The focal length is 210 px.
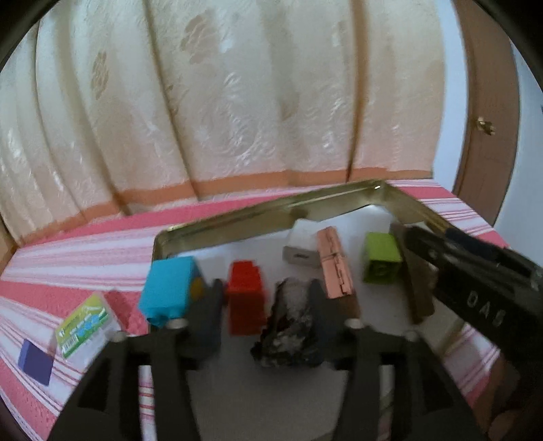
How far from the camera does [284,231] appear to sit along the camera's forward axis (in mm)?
242

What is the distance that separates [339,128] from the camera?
11.38 inches

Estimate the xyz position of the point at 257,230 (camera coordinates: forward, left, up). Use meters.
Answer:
(0.231, 0.009, 0.002)

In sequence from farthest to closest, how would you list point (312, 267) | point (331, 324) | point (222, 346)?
point (312, 267)
point (222, 346)
point (331, 324)

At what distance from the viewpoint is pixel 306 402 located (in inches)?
4.00

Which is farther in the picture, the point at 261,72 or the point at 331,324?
the point at 261,72

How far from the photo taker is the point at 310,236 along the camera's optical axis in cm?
20.4

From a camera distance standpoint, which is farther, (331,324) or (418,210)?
(418,210)

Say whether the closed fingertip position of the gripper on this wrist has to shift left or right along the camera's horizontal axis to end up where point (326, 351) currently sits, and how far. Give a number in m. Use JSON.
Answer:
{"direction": "right", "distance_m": 0.023}

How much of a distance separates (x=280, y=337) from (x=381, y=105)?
354 millimetres

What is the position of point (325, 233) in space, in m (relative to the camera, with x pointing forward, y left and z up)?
(0.175, -0.052, -0.002)

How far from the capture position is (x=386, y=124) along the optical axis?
0.282 meters

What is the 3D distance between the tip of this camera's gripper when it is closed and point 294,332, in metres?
0.036

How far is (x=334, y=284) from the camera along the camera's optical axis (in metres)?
0.133

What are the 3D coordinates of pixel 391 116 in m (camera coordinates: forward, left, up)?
(0.273, -0.222, 0.204)

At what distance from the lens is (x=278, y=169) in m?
0.327

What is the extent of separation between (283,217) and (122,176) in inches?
11.43

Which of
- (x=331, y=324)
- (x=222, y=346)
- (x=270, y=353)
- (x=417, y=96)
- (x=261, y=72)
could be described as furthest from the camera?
(x=417, y=96)

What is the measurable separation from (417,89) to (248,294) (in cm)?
43.5

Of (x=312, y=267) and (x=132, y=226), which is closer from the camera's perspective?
(x=312, y=267)

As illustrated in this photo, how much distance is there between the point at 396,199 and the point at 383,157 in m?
0.148

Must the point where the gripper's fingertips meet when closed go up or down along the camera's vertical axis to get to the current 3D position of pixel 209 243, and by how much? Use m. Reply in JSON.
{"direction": "up", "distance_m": 0.023}

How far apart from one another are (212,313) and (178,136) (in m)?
0.283

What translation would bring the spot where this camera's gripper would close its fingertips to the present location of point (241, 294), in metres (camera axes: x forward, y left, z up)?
(-0.019, 0.013, 0.000)

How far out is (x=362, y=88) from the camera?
24.3 cm

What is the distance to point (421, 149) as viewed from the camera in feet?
1.077
